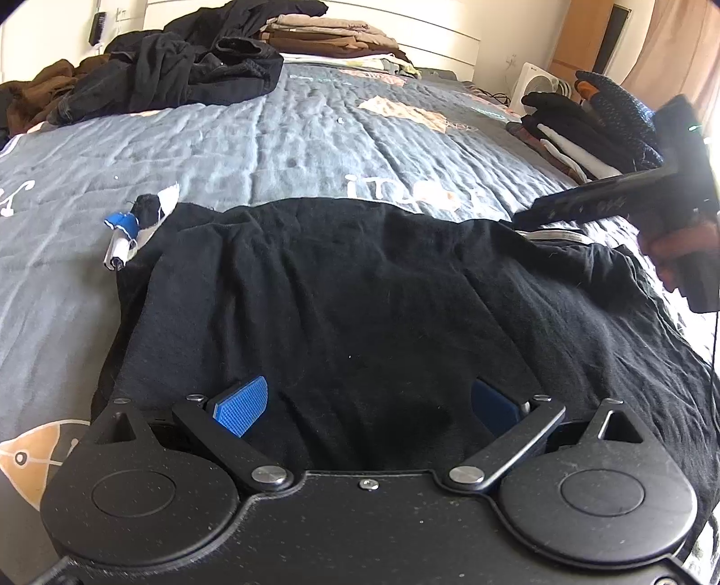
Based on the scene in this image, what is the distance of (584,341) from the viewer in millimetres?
231

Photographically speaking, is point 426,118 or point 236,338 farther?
point 426,118

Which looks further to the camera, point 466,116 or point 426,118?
point 466,116

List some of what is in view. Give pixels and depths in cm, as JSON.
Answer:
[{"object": "black garment", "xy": [360, 306], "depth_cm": 20.3}]

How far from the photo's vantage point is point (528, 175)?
1.724 ft

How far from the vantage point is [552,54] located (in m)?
1.52

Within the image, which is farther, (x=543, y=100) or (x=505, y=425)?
(x=543, y=100)

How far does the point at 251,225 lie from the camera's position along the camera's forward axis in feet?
0.71

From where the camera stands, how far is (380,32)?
111.2 cm

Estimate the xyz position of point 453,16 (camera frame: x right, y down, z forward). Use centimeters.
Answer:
(45.8, -149.6, 129.0)

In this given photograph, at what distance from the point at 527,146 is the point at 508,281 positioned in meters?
0.65

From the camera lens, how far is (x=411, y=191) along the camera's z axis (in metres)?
0.36

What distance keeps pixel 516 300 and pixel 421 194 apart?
0.18 meters

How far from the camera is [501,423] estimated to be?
0.367 ft

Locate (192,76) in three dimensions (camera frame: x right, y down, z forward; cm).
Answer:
(-31.7, -39.9, 45.1)

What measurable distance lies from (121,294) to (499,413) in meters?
0.21

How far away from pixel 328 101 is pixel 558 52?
1.85 metres

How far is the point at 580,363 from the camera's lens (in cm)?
21.1
